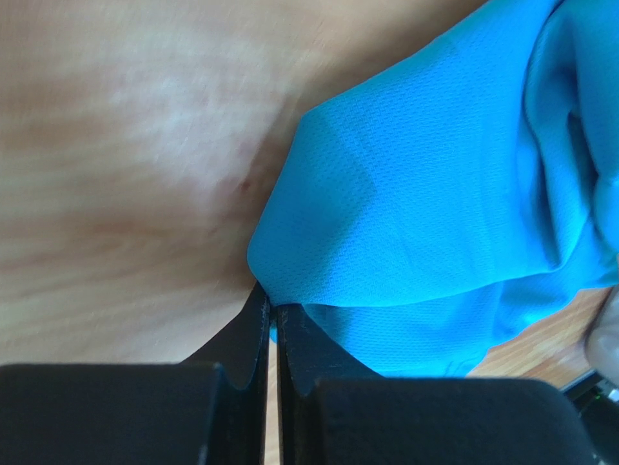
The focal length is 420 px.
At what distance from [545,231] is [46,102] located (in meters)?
0.18

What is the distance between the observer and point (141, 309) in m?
0.13

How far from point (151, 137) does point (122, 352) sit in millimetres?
70

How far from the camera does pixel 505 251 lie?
0.17 meters

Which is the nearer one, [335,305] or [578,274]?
[335,305]

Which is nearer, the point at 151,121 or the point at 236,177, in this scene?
the point at 151,121

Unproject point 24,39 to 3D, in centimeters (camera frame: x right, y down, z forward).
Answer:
(-6.0, -4.0, 8.3)

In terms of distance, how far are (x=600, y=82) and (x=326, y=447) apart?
165 millimetres

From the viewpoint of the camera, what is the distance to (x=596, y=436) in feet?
1.52

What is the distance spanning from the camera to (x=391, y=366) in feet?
0.51

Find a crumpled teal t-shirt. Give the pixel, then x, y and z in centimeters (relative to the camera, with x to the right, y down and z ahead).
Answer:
[438,194], at (4.2, -1.2, 14.1)

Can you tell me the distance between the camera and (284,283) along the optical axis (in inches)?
4.86

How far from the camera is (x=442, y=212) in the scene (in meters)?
0.14

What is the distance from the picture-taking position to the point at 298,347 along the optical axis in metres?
0.09

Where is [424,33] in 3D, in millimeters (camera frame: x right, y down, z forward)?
(39, -67, 145)

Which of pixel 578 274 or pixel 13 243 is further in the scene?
pixel 578 274

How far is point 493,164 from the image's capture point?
15.4cm

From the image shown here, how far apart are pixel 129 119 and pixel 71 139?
0.048 feet
